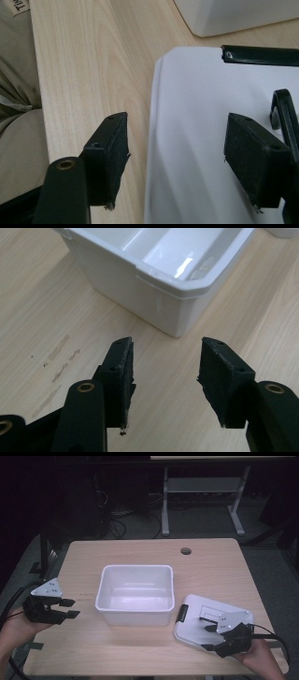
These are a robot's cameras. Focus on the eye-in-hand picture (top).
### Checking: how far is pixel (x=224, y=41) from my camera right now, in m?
0.21 meters.

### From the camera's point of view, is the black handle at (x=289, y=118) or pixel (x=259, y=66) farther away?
Pixel (x=259, y=66).

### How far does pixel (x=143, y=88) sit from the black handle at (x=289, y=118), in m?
0.12 meters.

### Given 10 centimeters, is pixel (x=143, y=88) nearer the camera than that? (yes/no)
No.

